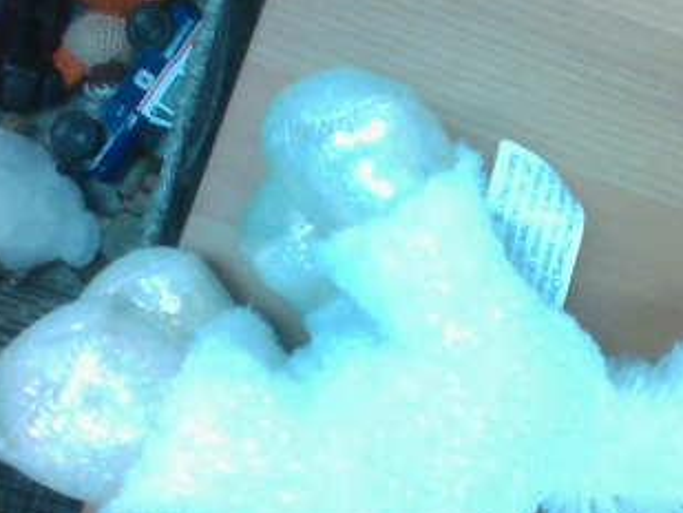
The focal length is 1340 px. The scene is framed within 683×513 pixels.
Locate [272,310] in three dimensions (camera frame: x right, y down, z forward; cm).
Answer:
(-1.8, 1.4, 36.2)

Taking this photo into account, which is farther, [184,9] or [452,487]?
[184,9]

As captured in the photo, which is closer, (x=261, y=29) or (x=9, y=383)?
(x=9, y=383)

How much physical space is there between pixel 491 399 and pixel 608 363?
0.05 m

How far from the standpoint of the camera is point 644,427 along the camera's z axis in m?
0.31

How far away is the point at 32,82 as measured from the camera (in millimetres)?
801

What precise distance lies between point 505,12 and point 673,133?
54 mm

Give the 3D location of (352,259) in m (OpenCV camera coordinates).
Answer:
(0.002, 0.001, 0.275)

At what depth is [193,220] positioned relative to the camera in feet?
1.21

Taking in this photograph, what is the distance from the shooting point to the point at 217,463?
0.27m

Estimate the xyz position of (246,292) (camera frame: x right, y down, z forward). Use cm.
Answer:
(-2.5, 1.0, 36.0)

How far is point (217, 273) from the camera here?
0.36 m

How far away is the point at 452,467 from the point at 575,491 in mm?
40

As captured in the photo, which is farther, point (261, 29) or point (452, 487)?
point (261, 29)

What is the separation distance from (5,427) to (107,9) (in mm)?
588

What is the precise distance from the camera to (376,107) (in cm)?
26.7

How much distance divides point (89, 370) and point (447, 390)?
0.07 m

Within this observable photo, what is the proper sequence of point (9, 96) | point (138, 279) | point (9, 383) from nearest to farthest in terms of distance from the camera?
1. point (9, 383)
2. point (138, 279)
3. point (9, 96)

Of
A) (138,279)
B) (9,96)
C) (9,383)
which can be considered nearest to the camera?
(9,383)

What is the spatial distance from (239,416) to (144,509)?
25mm

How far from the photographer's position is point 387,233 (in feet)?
0.89

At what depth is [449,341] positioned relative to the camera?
0.28 metres

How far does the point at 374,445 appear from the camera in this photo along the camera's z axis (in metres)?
0.28
